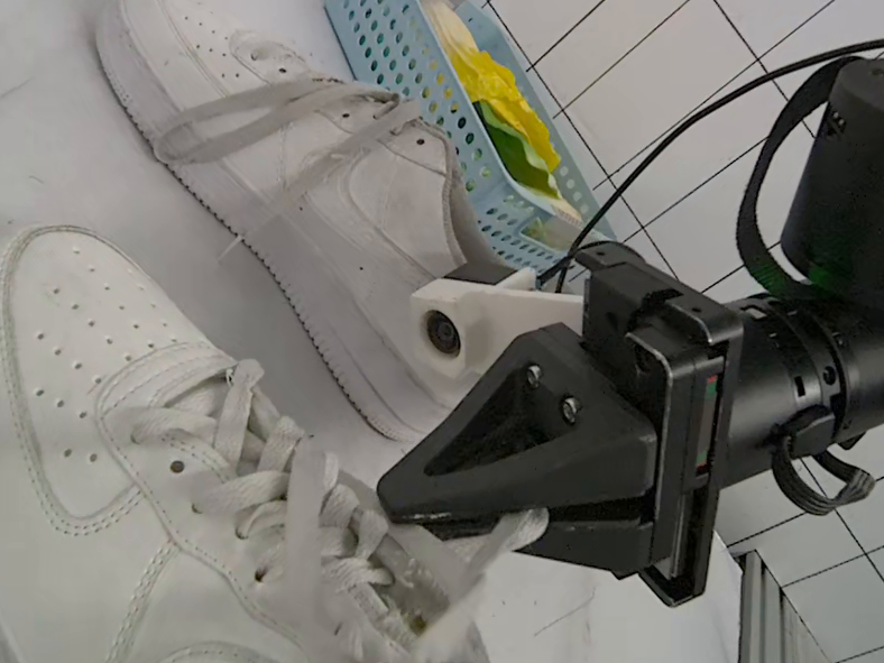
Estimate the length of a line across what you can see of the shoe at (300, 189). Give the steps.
Actual span ≈ 10.7 cm
Opposite edges: (237, 240), (410, 102)
Apparent span = sqrt((410 - 237)^2 + (240 - 102)^2) = 221 px
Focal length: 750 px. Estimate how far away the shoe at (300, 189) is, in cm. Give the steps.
Depth = focal length * actual span / apparent span = 750 * 10.7 / 221 = 36.3 cm
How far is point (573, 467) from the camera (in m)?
0.20
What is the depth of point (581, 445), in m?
0.20
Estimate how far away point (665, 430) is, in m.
0.20
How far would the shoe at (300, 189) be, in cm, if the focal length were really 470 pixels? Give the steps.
Depth = focal length * actual span / apparent span = 470 * 10.7 / 221 = 22.8 cm
